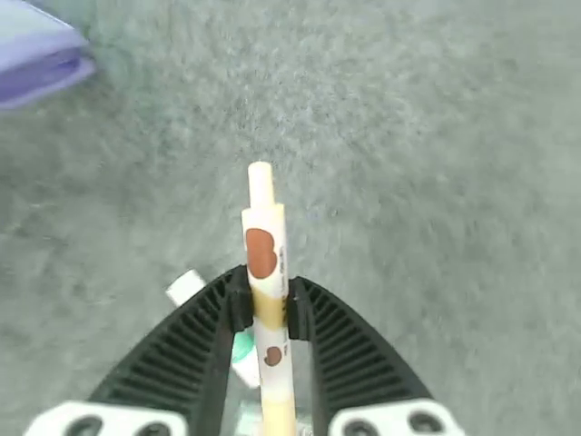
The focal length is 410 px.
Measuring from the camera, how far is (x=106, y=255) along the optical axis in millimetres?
253

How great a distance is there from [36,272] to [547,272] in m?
0.349

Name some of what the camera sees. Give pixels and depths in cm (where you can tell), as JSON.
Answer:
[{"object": "pouch", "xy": [37, 54]}, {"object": "spotted pen", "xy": [261, 245], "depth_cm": 12.0}]

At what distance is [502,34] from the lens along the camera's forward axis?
0.912 feet

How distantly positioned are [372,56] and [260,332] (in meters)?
0.204

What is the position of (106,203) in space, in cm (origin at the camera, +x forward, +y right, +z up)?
(25.0, -10.8, 0.6)

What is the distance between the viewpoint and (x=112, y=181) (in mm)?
249

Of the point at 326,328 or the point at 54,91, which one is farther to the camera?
the point at 54,91

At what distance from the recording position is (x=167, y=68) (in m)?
0.247

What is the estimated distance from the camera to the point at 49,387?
10.16 inches

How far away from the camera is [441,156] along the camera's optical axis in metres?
0.284

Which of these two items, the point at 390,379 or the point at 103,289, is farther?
the point at 103,289

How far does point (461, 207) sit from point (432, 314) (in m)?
0.079

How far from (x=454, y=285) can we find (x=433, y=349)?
0.049 metres

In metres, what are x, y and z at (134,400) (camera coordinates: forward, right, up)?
(0.080, -0.029, -0.036)

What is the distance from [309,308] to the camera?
115 mm

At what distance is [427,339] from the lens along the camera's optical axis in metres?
0.297
